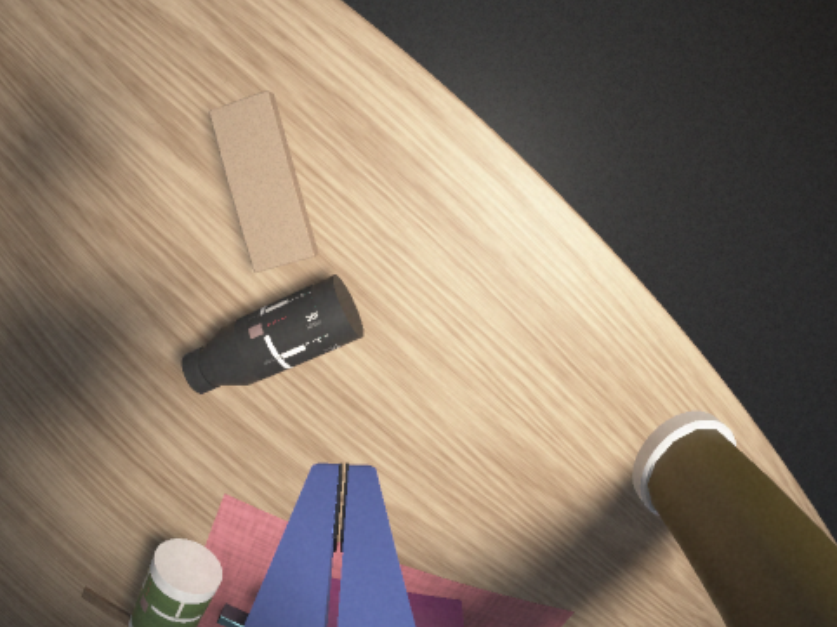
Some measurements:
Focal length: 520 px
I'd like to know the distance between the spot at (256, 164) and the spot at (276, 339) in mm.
110
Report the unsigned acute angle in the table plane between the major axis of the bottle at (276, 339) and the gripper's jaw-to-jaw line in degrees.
27
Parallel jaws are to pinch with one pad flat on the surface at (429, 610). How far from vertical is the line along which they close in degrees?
90
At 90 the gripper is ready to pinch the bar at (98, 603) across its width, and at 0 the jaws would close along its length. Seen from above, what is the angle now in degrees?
28
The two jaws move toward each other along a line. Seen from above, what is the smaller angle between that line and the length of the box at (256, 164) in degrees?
72
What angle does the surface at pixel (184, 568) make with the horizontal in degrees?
90
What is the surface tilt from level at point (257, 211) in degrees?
0
